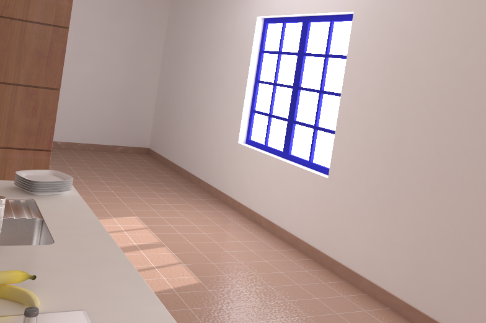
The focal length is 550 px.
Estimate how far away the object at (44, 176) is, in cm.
254.9
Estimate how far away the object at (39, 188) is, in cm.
255.0
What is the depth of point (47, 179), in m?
2.539
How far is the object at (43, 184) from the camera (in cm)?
254.9
